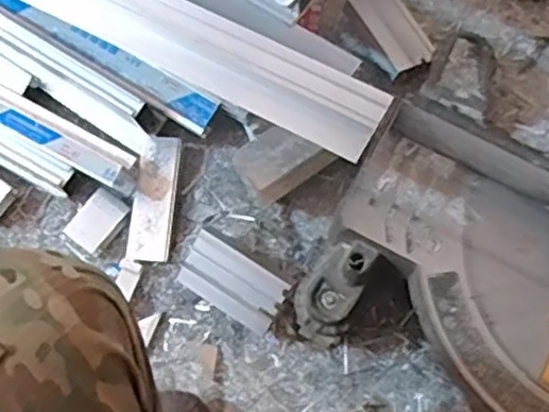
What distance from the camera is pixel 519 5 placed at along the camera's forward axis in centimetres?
83.7

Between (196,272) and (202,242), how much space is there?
0.035 m

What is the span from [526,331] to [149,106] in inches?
17.79

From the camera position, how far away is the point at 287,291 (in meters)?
0.703

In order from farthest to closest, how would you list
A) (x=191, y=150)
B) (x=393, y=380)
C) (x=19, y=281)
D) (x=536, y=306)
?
(x=191, y=150)
(x=393, y=380)
(x=536, y=306)
(x=19, y=281)

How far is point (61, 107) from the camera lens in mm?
825

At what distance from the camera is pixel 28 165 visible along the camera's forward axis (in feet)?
2.539

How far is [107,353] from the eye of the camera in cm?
34.8

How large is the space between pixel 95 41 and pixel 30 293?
522mm

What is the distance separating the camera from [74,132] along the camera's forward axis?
783mm

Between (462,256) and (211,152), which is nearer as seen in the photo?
(462,256)

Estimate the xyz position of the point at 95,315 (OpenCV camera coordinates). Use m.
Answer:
(-0.088, 0.054, 0.352)

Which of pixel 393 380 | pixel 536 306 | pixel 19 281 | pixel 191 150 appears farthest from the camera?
pixel 191 150

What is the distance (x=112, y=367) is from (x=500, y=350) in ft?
1.242

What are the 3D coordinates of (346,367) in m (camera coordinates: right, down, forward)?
(0.074, 0.165, 0.729)

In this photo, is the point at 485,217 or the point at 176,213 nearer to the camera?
the point at 485,217

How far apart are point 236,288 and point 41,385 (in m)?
0.395

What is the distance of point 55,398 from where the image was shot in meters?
0.331

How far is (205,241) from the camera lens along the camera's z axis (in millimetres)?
720

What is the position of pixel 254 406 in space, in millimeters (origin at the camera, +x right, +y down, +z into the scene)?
(-21, 204, 730)

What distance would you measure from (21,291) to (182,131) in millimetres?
485

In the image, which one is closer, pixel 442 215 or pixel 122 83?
pixel 442 215

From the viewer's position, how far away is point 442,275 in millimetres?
626
